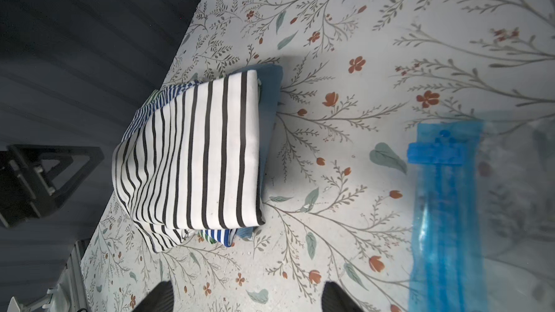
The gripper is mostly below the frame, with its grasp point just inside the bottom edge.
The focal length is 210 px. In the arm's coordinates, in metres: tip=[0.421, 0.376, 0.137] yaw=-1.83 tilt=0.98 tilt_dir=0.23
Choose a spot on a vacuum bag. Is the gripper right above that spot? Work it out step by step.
Vacuum bag: pixel (444, 233)
Where the gripper would land: (328, 278)
Offset right in the image ≈ 0.086 m
Offset up in the image ≈ 0.031 m
Image right, in the arm's axes = (cos(yaw), sin(yaw)) = (cos(-1.83), sin(-1.83)) = (-0.256, -0.967)
Image up, in the arm's axes = (-sin(yaw), cos(yaw)) = (0.967, -0.256)
Move = offset right × image right + offset up × image up = 0.086 × (-0.256, -0.967) + 0.031 × (0.967, -0.256) = (0.008, -0.091) m
New position = tip + move = (0.421, 0.376) + (0.008, -0.091) = (0.429, 0.285) m
Distance to move = √(0.008² + (-0.091)²) = 0.091 m
Lined up (within 0.02 m)? 0.091 ≥ 0.02, so no
